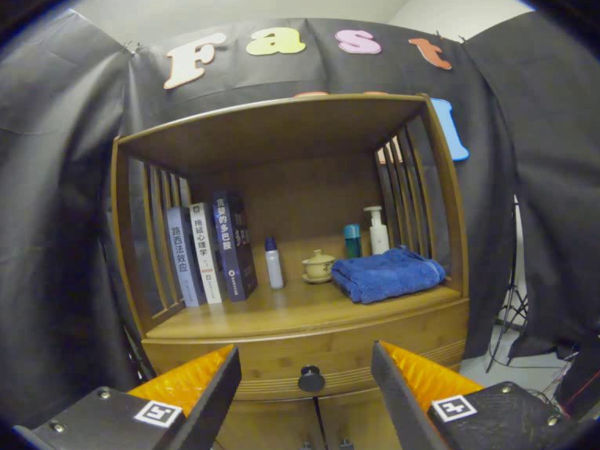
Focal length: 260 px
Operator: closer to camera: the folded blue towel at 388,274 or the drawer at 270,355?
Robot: The drawer.
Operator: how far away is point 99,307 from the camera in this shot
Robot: ~0.646 m.
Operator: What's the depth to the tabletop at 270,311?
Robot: ~0.458 m.
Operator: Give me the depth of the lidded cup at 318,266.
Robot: ~0.645 m.
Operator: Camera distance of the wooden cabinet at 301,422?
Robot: ~0.334 m.
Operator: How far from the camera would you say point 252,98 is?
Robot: ~0.778 m.
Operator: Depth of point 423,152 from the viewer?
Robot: ~0.803 m.
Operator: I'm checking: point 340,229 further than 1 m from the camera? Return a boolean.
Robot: False
